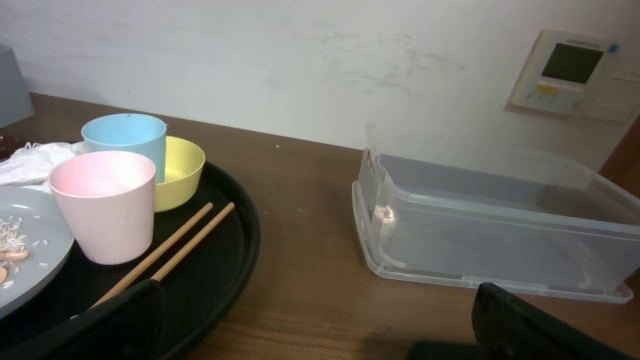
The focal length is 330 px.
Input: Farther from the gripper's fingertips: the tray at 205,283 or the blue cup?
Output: blue cup
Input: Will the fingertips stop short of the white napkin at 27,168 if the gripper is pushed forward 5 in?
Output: Yes
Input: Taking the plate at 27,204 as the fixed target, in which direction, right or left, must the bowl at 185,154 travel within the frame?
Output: left
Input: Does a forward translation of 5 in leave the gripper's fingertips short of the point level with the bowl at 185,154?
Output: Yes
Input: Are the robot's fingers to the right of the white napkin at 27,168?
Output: Yes
